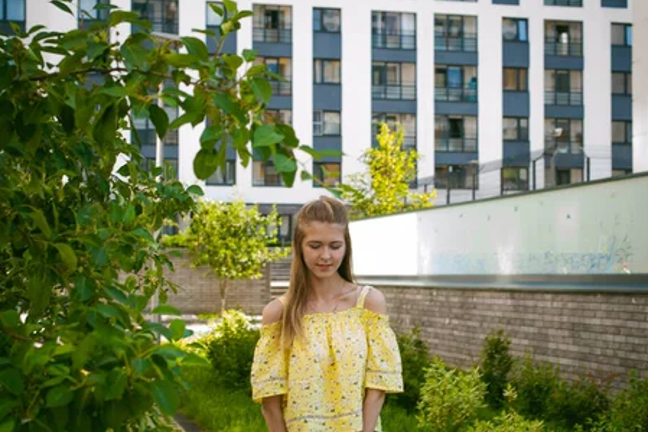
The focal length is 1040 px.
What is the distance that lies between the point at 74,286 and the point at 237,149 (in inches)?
42.4

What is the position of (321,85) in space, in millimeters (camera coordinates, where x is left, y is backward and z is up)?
(157, -56557, 7038)

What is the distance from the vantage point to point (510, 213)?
51.0ft

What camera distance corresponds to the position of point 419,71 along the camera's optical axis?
5790 centimetres

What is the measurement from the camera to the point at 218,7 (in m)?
2.72

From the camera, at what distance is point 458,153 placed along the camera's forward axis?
58.1 metres

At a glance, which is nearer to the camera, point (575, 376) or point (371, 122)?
point (575, 376)

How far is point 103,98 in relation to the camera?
2.48m

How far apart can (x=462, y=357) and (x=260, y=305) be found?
30097mm

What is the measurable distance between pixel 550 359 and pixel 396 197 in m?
26.0

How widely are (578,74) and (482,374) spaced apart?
4964 centimetres

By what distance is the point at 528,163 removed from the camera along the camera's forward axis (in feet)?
81.8

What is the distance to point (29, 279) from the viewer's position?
3.11 metres

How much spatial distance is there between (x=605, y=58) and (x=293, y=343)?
58713 mm

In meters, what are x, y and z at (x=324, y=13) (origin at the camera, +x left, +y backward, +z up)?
(0.00, -56.87, 10.99)

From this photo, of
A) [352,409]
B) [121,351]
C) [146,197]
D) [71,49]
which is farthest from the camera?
[146,197]

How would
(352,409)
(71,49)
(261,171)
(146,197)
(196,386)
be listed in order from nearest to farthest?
(71,49), (352,409), (146,197), (196,386), (261,171)

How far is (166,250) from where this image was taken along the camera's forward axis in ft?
18.3

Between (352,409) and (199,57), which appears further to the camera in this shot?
(352,409)

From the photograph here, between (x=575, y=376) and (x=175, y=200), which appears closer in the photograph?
(x=175, y=200)

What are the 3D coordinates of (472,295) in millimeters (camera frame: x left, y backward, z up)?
(-2361, -16492, -1261)

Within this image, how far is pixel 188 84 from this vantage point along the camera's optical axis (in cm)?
250

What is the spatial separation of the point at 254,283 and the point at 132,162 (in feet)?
139
